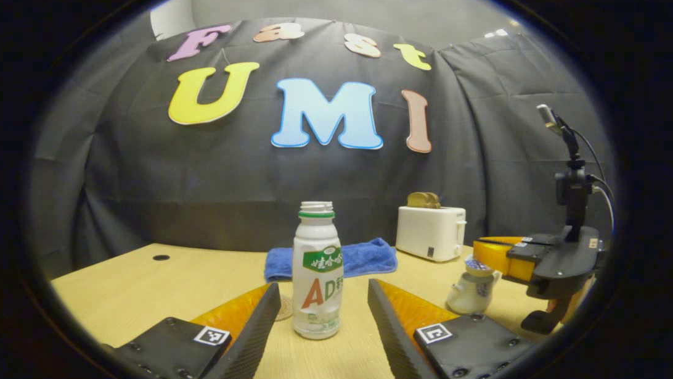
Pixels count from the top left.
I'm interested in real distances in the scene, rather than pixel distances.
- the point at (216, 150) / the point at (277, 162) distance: 21.5 centimetres
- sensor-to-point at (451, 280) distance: 33.7 centimetres
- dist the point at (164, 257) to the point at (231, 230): 25.3 centimetres
